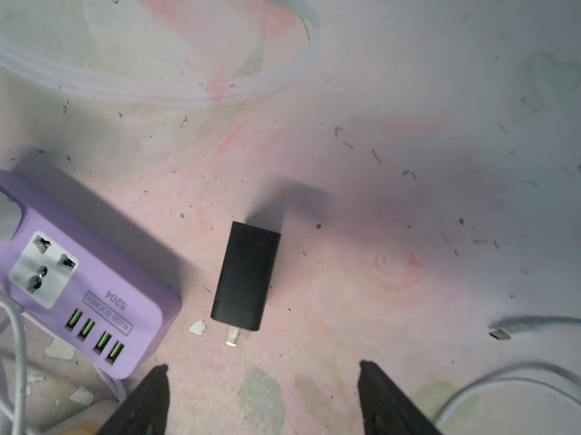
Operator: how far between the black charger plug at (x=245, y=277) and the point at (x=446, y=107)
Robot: about 0.176 m
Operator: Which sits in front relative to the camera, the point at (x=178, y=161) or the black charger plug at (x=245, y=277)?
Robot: the black charger plug at (x=245, y=277)
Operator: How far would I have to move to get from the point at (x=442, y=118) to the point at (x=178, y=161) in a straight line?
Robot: about 0.188 m
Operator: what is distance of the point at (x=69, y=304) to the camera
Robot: about 0.154 m
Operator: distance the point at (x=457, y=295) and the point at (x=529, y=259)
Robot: about 0.052 m
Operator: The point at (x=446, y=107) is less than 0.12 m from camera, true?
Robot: no
